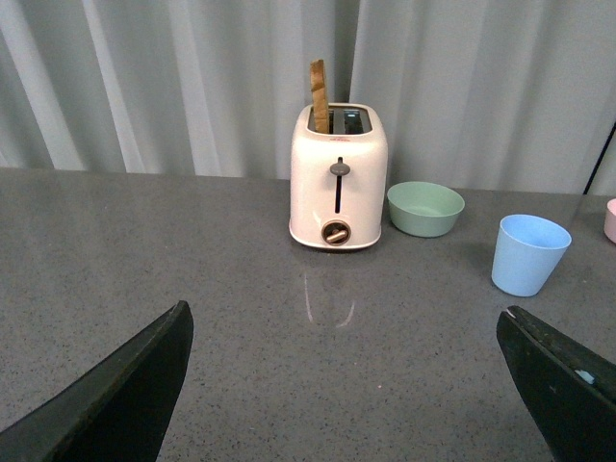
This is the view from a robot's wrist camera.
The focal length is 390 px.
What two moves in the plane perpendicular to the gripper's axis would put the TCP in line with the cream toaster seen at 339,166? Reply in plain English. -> Move 2.9cm right and 8.8cm down.
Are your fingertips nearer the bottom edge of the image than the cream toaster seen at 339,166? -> Yes.
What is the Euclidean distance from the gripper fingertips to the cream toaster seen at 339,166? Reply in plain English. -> I estimate 37.5cm.
